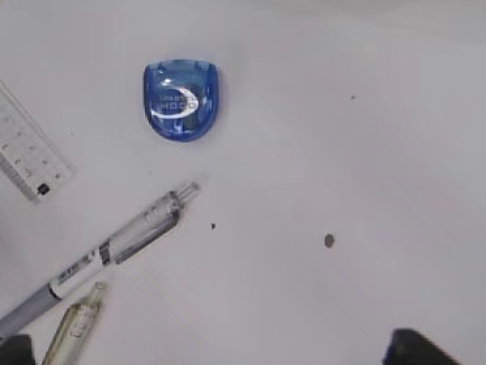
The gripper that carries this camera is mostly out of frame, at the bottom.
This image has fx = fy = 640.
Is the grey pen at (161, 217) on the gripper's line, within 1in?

no

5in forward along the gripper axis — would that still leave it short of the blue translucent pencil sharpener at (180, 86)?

yes

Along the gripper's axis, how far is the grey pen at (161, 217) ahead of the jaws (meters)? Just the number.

0.203

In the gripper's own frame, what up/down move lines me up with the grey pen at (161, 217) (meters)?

0.065 down

